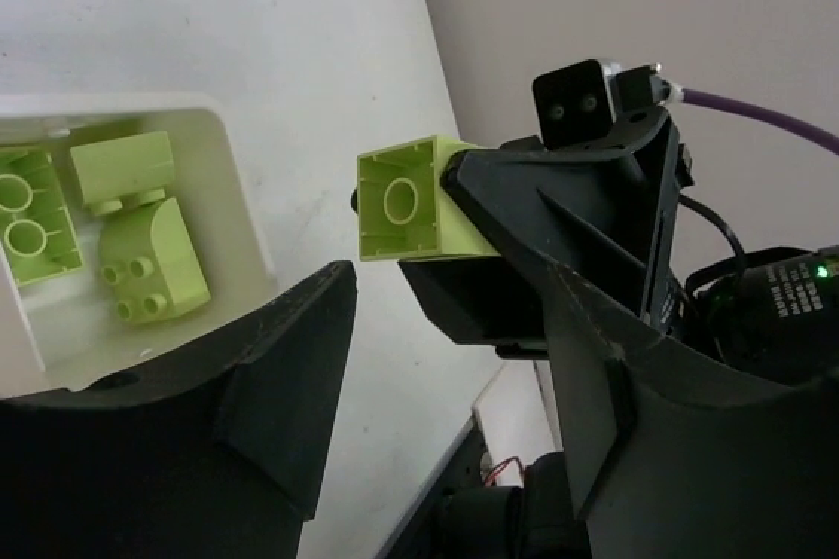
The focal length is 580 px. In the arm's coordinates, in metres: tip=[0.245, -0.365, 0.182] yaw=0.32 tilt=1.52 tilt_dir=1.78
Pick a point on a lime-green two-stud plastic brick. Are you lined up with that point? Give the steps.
Lime-green two-stud plastic brick: pixel (411, 220)
Where the gripper would land, going straight down: (34, 363)
Offset right in the picture ≈ -0.001 m
Offset up in the picture ≈ 0.018 m
Picture right, in the arm's axes = (cos(yaw), sin(yaw)) = (cos(0.32), sin(0.32)) = (0.949, 0.315)
Picture up, in the arm's axes = (-sin(yaw), cos(yaw)) = (-0.315, 0.949)
Move = offset right · picture right + offset up · picture up = -0.001 · (0.949, 0.315) + 0.018 · (-0.315, 0.949) = (-0.007, 0.017) m
Goal = tip + move = (0.245, -0.365) + (-0.007, 0.017) = (0.238, -0.348) m
Length of the move = √((-0.007)² + 0.017²) = 0.018 m
Lined up (within 0.02 m)? 0.018 < 0.02, so yes
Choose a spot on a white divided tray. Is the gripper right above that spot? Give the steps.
White divided tray: pixel (64, 339)
Where the gripper would land, going straight down: (34, 363)
Offset right in the picture ≈ 0.007 m
Offset up in the picture ≈ 0.011 m
Picture right, in the arm's axes = (cos(yaw), sin(yaw)) = (cos(0.32), sin(0.32)) = (0.949, 0.315)
Picture up, in the arm's axes = (-sin(yaw), cos(yaw)) = (-0.315, 0.949)
Move = offset right · picture right + offset up · picture up = 0.007 · (0.949, 0.315) + 0.011 · (-0.315, 0.949) = (0.003, 0.013) m
Goal = tip + move = (0.245, -0.365) + (0.003, 0.013) = (0.248, -0.352) m
Length of the move = √(0.003² + 0.013²) = 0.013 m
Lined up (within 0.02 m)? 0.013 < 0.02, so yes
